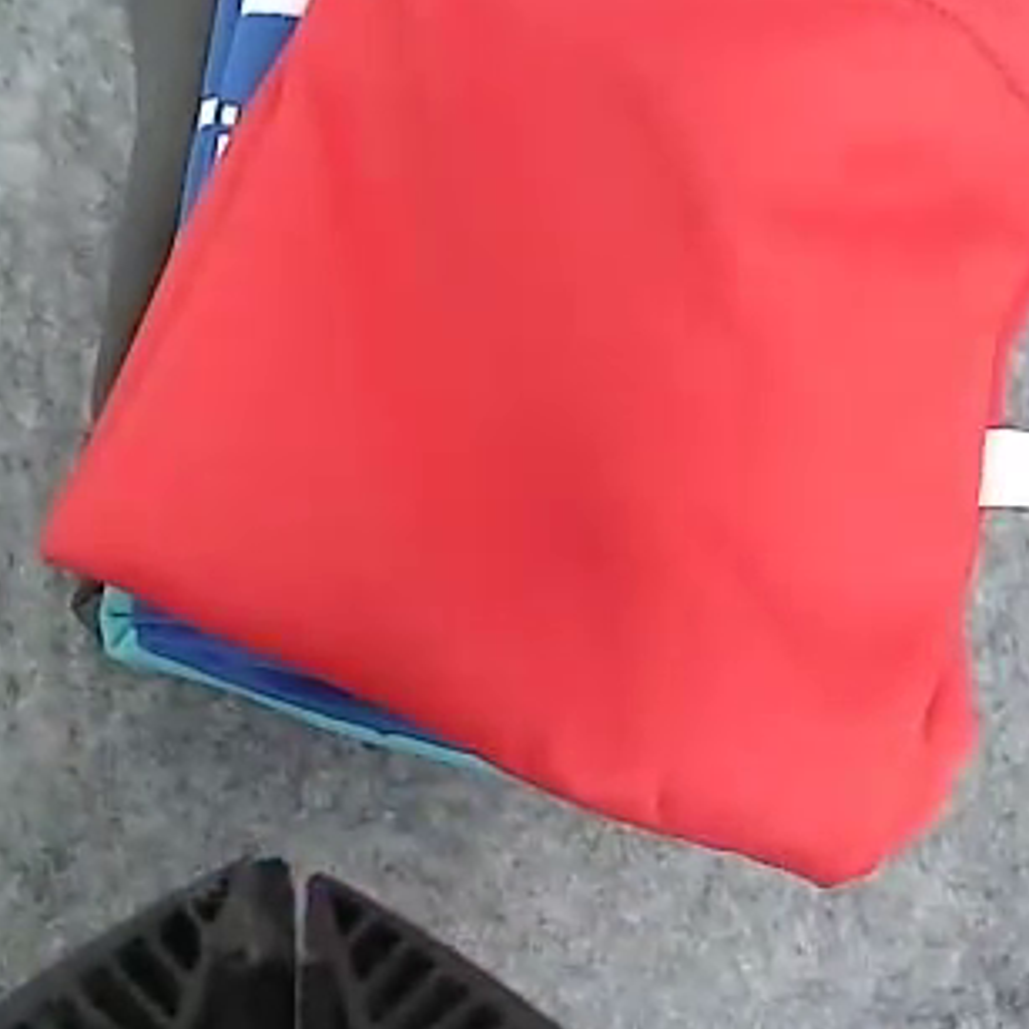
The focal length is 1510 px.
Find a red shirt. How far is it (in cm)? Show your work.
Pixel: (598, 360)
Endpoints: (191, 152), (1001, 402)
Apparent size = sqrt((1001 - 191)^2 + (402 - 152)^2) = 848 px
Real size ≈ 14.4 cm
Depth = focal length * real size / apparent size = 1510 * 14.4 / 848 = 25.6 cm
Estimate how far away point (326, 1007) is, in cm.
12.2
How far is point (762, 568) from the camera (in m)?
0.243
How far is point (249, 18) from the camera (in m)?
0.256
